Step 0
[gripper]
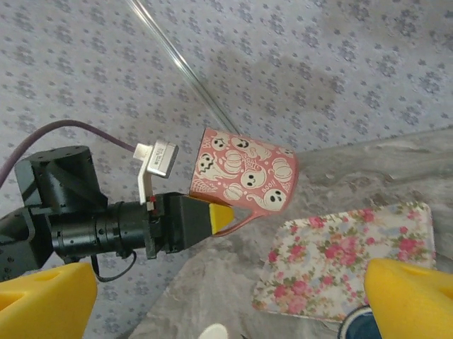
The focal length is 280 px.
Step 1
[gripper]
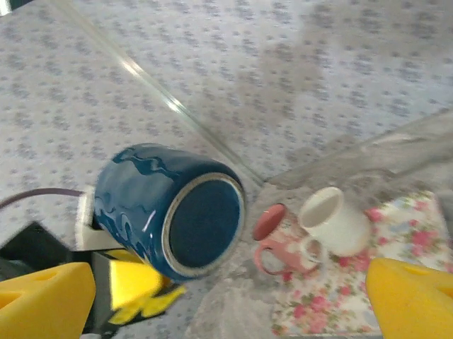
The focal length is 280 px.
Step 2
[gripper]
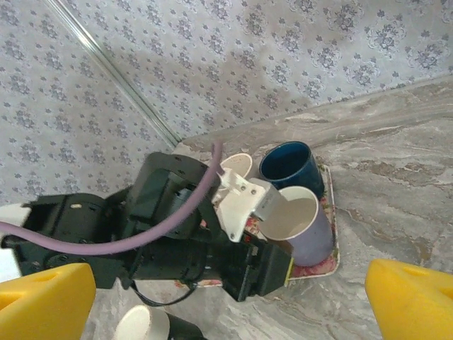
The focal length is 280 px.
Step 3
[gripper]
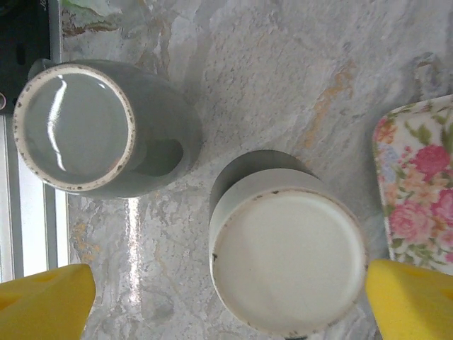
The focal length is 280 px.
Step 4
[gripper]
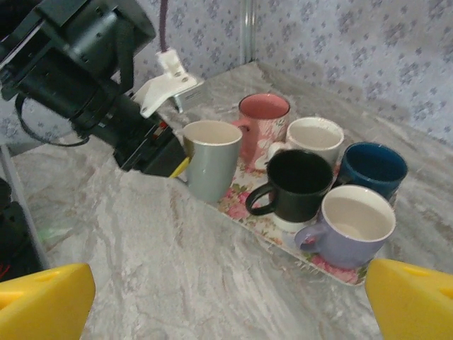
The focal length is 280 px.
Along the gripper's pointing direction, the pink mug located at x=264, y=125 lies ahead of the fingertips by 14 inches.
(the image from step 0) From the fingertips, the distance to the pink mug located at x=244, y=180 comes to 8 inches.
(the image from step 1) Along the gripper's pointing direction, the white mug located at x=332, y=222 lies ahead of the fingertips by 11 inches.
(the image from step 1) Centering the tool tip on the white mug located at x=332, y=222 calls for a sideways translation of 6 inches to the right.
